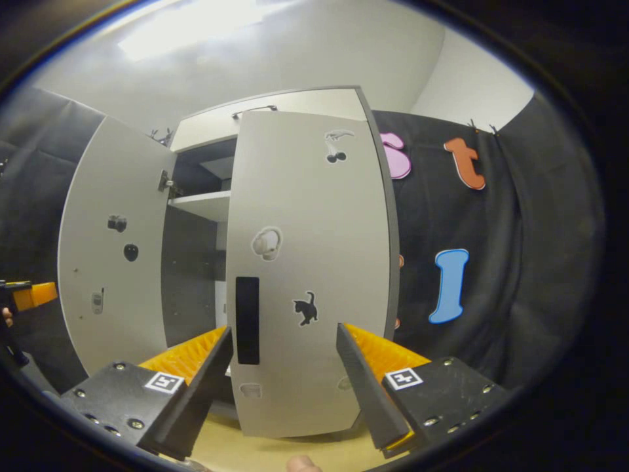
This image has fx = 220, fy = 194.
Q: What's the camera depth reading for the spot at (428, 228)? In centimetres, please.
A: 67.9 centimeters
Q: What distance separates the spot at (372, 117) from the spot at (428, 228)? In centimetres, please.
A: 47.5 centimeters
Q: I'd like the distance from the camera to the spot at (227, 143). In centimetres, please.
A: 42.5 centimeters
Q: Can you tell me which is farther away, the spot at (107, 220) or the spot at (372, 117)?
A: the spot at (372, 117)
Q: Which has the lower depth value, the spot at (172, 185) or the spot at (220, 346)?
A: the spot at (220, 346)
